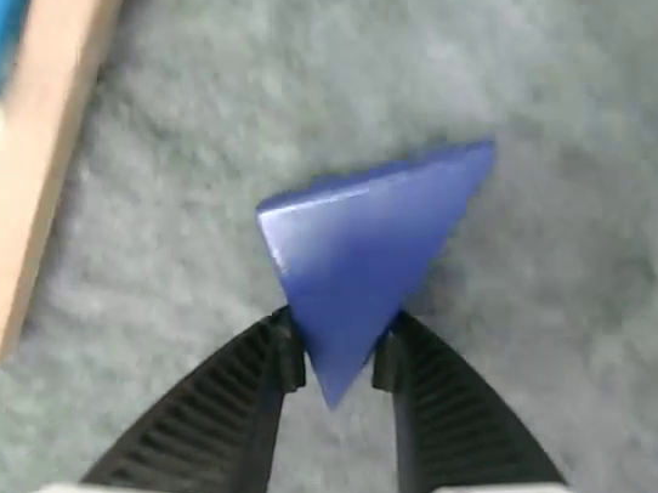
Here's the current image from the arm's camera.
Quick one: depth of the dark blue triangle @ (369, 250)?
The depth is 10.5 cm.

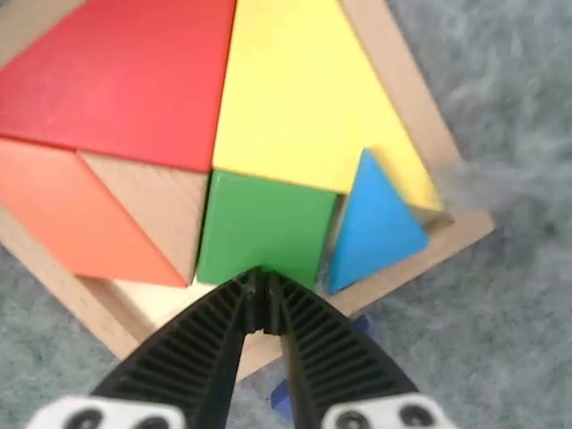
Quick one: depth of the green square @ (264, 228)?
The depth is 11.6 cm.

